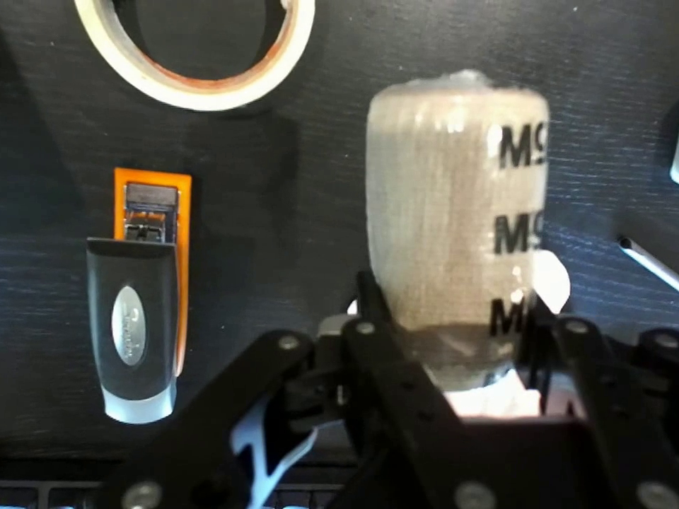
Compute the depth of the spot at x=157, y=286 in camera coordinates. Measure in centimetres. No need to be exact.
20 cm
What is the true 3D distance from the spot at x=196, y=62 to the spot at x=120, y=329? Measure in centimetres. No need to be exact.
13 cm
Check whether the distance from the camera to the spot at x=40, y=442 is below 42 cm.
yep
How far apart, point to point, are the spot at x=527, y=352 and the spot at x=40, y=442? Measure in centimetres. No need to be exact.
31 cm
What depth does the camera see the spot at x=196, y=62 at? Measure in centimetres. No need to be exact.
24 cm
